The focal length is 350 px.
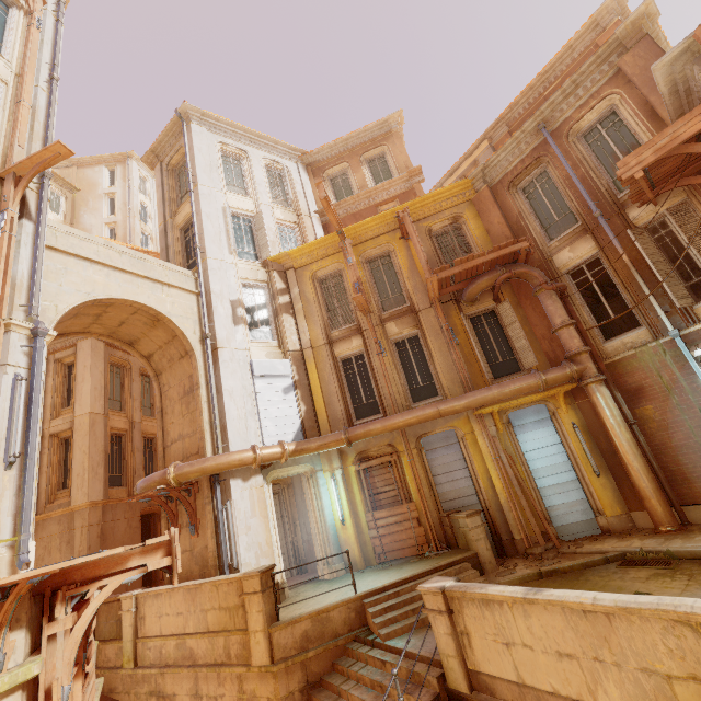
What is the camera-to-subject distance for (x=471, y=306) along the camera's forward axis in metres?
13.0

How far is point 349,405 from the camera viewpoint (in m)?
13.4

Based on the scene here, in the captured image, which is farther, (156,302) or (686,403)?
(156,302)

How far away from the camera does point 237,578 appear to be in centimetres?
870

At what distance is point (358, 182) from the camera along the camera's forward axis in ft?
61.3

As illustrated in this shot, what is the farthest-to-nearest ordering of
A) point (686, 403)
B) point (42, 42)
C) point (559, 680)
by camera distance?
point (42, 42) > point (686, 403) > point (559, 680)

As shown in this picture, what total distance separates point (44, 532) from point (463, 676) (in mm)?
17773

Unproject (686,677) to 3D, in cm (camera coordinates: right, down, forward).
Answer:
(348, 339, 363)

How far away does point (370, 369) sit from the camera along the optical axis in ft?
44.1

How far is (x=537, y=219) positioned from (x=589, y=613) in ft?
39.7

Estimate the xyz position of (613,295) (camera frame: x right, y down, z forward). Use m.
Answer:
(11.30, -2.37, 15.04)

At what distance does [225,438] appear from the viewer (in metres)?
11.1

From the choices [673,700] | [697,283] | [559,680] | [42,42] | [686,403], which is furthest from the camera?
[697,283]

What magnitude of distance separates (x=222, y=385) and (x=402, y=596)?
7.98 m

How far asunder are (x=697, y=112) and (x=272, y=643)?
47.6ft

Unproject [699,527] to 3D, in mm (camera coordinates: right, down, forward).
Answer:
(8553, 4337, 8594)

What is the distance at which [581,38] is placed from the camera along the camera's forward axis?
539 inches

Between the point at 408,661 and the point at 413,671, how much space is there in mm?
381

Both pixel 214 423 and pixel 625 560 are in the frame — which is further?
pixel 214 423

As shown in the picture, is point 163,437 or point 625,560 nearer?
point 625,560

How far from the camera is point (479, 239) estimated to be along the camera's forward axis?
534 inches

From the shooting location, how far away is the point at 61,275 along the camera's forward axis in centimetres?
950

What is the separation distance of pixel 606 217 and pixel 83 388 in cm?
2200
